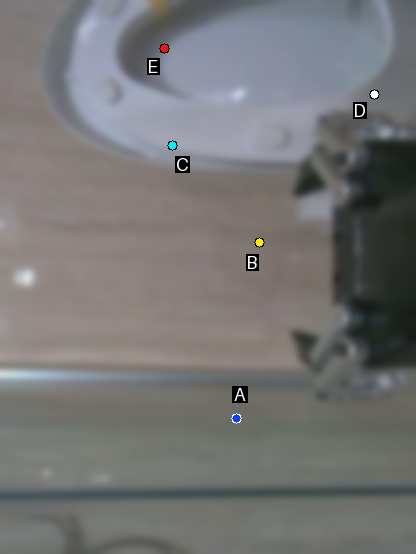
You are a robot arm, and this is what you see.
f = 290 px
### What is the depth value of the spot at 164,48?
459 millimetres

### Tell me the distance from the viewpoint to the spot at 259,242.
742 millimetres

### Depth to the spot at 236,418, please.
704 millimetres

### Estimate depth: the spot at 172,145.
414 millimetres

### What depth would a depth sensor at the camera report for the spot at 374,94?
386 millimetres

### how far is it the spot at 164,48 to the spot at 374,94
272 millimetres

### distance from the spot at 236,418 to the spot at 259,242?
448 millimetres

